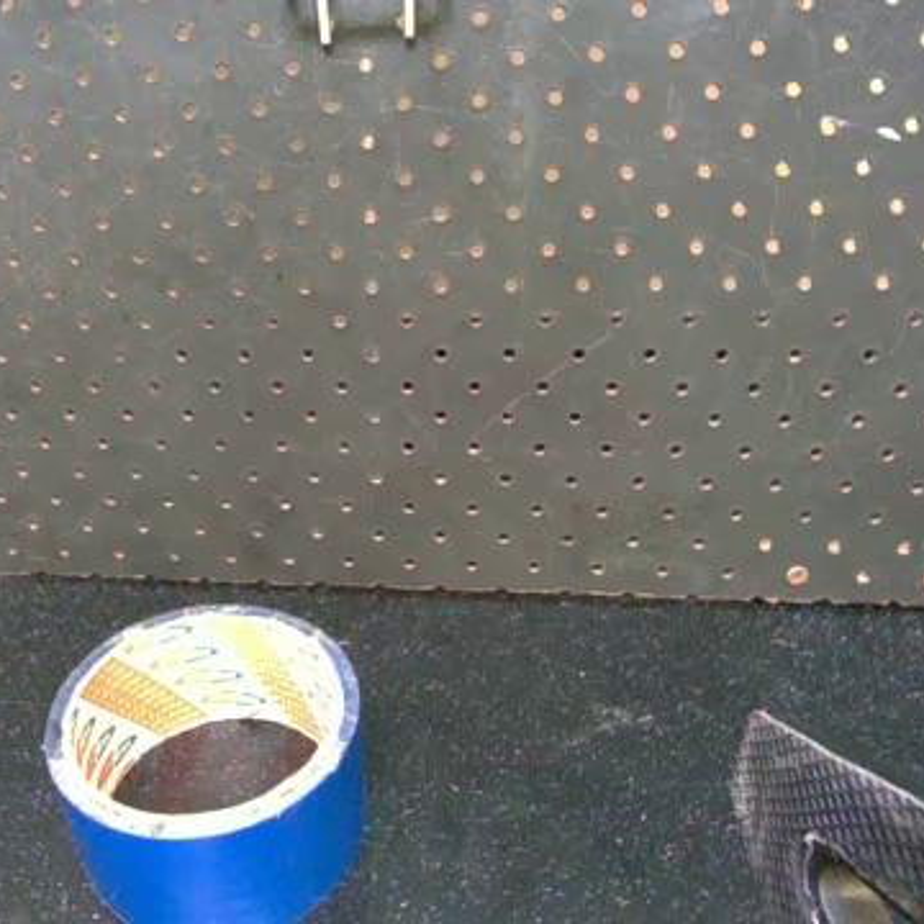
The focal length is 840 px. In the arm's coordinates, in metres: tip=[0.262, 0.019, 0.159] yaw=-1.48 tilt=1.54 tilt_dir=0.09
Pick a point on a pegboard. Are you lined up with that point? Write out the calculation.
Pegboard: pixel (648, 296)
Where the gripper would land if it went straight down: below the picture
Gap right in the picture ≈ 0.101 m
Gap up in the picture ≈ 0.225 m
Picture right, in the arm's axes = (cos(yaw), sin(yaw)) = (cos(-1.48), sin(-1.48)) = (0.091, -0.996)
Picture up, in the arm's axes = (-sin(yaw), cos(yaw)) = (0.996, 0.091)
Move = gap right · picture right + gap up · picture up = 0.101 · (0.091, -0.996) + 0.225 · (0.996, 0.091) = (0.233, -0.080) m
New position = tip + move = (0.262, 0.019) + (0.233, -0.080) = (0.495, -0.061) m
Distance to move = √(0.233² + (-0.080)²) = 0.246 m
Lined up (within 0.02 m)? 0.246 ≥ 0.02, so no
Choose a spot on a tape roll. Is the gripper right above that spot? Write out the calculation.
Tape roll: pixel (219, 832)
Where the gripper would land if it went straight down: below the picture
Gap right in the picture ≈ -0.041 m
Gap up in the picture ≈ 0.067 m
Picture right, in the arm's axes = (cos(yaw), sin(yaw)) = (cos(-1.48), sin(-1.48)) = (0.091, -0.996)
Picture up, in the arm's axes = (-sin(yaw), cos(yaw)) = (0.996, 0.091)
Move = gap right · picture right + gap up · picture up = -0.041 · (0.091, -0.996) + 0.067 · (0.996, 0.091) = (0.063, 0.047) m
New position = tip + move = (0.262, 0.019) + (0.063, 0.047) = (0.325, 0.066) m
Distance to move = √(0.063² + 0.047²) = 0.079 m
Lined up (within 0.02 m)? 0.079 ≥ 0.02, so no
